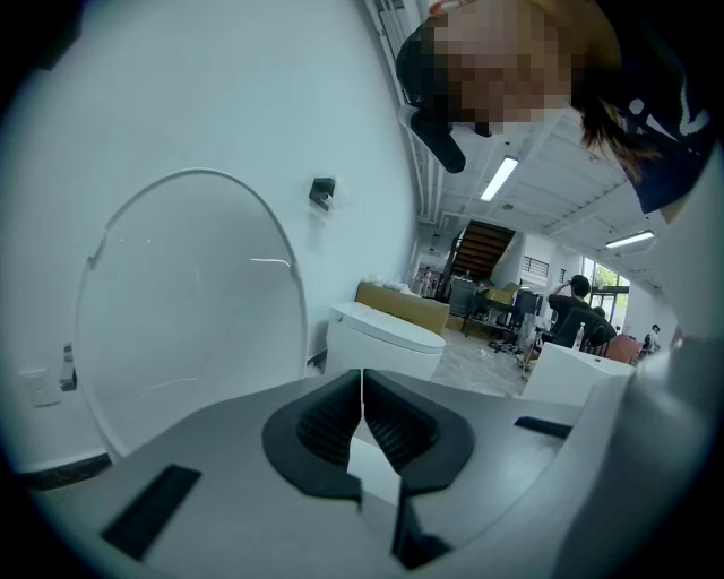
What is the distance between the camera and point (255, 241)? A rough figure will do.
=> Approximately 26 centimeters.
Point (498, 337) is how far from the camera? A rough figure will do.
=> Point (498, 337) sits about 322 centimeters away.
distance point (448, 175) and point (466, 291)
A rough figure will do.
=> Around 257 centimeters.
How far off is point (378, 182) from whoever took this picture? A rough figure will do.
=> Depth: 147 centimeters.
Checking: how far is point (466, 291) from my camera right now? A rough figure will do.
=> Maybe 365 centimeters.
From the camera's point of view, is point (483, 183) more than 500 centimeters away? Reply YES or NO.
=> NO
